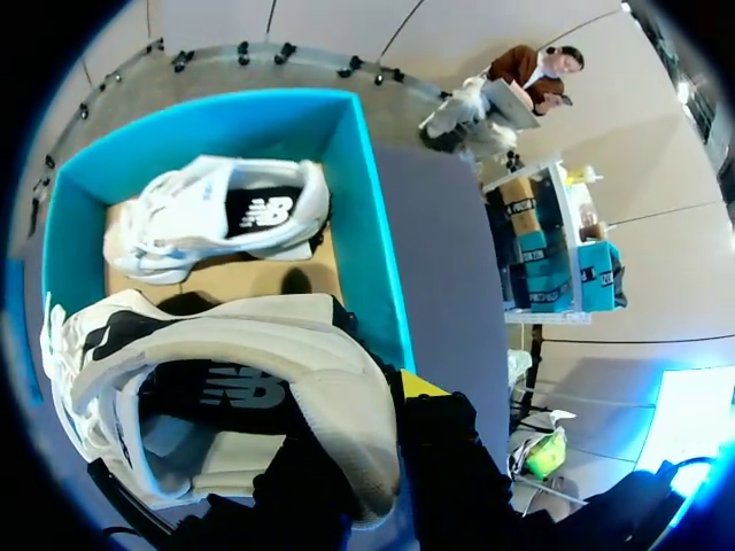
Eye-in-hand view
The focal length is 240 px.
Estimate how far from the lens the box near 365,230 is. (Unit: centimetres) 21.0 centimetres
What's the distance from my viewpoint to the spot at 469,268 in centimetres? 41.2 centimetres
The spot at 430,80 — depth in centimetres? 139.6 centimetres
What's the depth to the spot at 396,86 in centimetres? 137.8 centimetres
